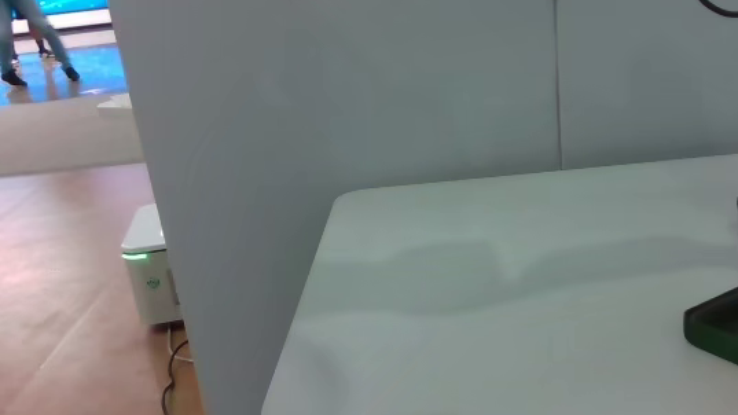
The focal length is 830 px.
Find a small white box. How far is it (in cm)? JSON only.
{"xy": [144, 253], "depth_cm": 210.4}
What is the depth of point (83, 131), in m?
3.704
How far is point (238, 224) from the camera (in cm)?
77.9
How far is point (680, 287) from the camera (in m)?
0.503
